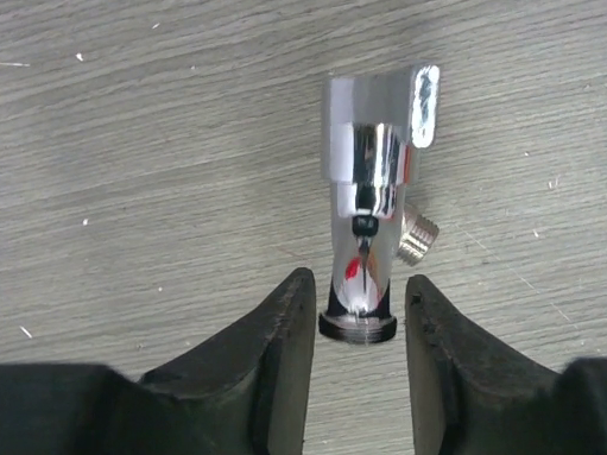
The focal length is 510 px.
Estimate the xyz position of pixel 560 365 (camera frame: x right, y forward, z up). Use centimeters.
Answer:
(12.1, 22.8, -6.5)

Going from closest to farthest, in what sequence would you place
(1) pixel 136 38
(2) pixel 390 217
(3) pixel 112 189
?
(2) pixel 390 217 → (1) pixel 136 38 → (3) pixel 112 189

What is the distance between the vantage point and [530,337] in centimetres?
22.7

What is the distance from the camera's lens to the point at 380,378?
245 millimetres

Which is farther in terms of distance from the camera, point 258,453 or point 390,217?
point 390,217

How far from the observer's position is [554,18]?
0.190m

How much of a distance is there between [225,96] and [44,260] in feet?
0.393

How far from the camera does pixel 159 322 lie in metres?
0.257

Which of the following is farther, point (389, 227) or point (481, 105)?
point (481, 105)

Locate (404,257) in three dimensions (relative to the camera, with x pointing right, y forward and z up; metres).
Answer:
(0.043, 0.213, -0.012)

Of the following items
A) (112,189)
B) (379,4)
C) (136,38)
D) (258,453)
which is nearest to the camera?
(258,453)

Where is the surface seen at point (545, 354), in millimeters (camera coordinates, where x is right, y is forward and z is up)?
(113, 228, -59)

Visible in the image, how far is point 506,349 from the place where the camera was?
8.7 cm

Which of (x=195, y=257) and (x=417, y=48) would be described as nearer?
(x=417, y=48)

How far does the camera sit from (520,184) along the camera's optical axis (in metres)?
0.209

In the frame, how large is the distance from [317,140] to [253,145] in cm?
2.8

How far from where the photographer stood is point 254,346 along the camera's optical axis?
0.091m

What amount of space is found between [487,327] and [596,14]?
0.139 m

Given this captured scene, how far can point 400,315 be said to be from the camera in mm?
234

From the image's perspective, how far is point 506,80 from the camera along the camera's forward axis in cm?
19.9

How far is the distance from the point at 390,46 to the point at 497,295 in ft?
0.387

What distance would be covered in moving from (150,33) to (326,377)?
0.173 meters
